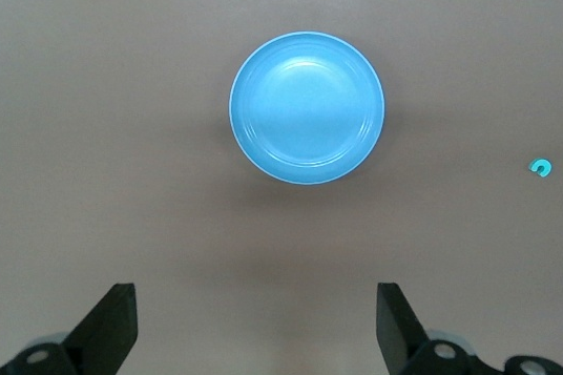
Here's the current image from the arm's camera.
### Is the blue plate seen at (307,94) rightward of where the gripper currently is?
yes

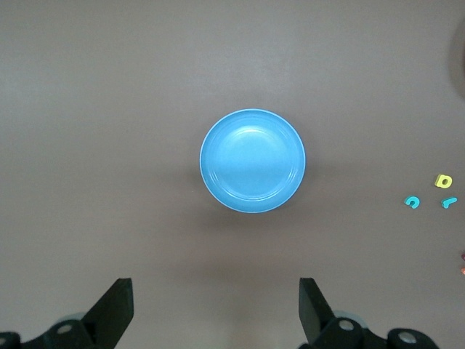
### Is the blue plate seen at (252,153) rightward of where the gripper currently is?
yes

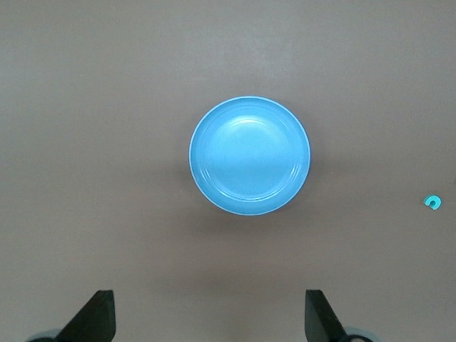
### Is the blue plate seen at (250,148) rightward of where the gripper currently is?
yes

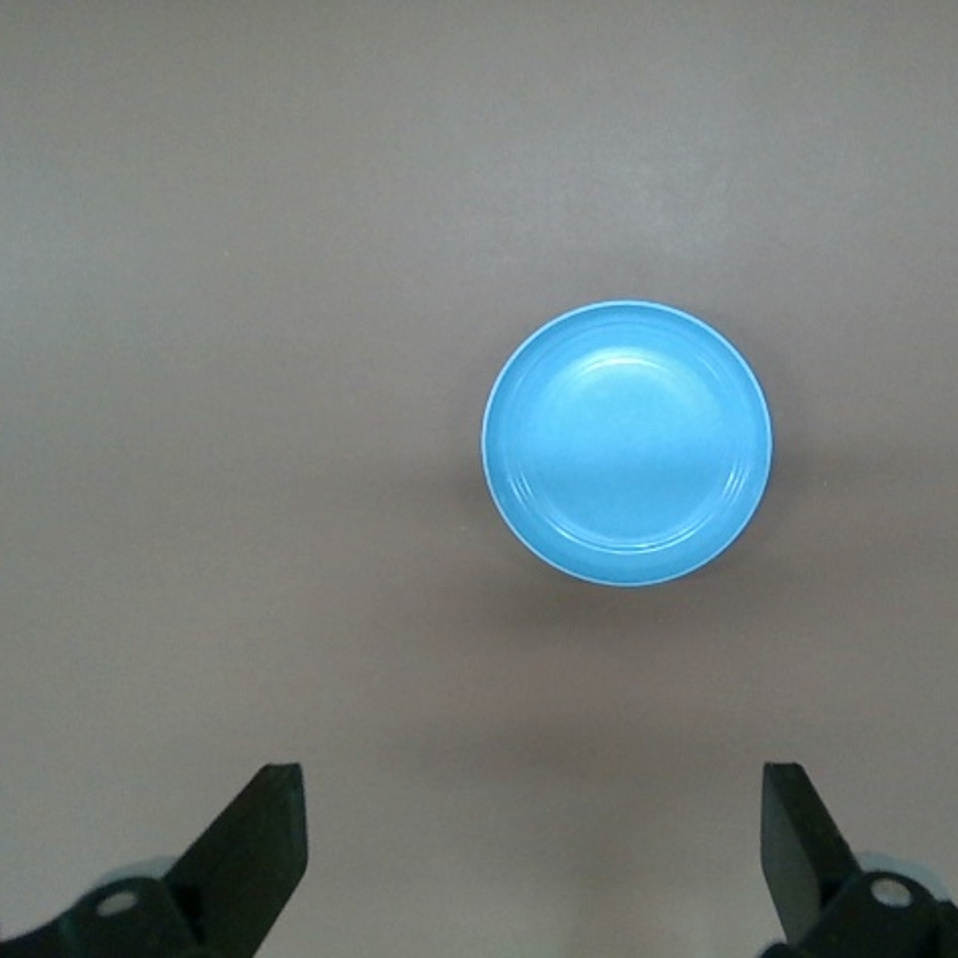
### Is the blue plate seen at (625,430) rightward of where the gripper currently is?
yes

